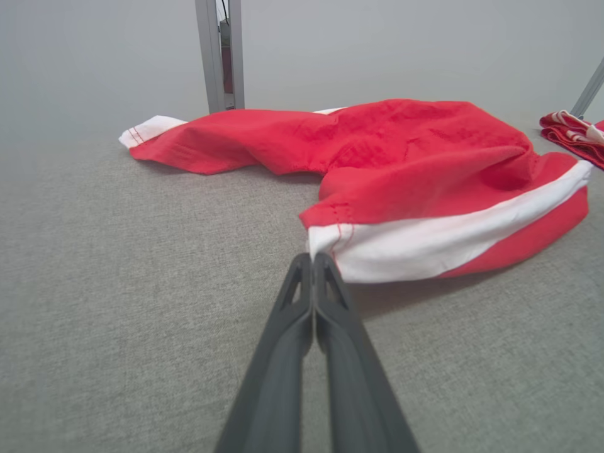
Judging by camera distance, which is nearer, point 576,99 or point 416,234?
point 416,234

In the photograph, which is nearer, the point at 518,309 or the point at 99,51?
the point at 518,309

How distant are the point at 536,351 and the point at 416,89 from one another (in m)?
0.672

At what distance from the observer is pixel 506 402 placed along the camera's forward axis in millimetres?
129

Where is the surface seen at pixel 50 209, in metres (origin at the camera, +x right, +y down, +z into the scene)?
(-0.162, -0.011, 0.204)

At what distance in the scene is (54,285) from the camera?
15.7 cm

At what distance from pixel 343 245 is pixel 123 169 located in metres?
0.208

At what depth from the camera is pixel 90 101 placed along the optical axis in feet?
1.713

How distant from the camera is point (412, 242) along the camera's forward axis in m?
0.135

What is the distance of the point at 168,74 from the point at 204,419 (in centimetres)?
56.4

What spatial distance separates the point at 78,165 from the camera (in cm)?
25.4

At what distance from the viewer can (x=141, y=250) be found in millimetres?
179

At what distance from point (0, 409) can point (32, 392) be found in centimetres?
1.1

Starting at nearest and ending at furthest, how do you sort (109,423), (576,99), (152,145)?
1. (109,423)
2. (152,145)
3. (576,99)

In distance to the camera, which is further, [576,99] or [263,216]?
[576,99]

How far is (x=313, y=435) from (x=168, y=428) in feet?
0.179

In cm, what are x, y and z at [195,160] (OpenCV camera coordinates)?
(-8.1, -5.1, 24.2)

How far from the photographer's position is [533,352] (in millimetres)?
146

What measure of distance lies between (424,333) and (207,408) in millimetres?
104

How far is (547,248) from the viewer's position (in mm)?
202

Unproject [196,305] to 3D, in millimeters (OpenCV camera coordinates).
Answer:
(-51, 39, 153)

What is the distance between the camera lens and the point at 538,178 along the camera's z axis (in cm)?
21.1

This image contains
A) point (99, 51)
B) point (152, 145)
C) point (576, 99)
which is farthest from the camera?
point (576, 99)
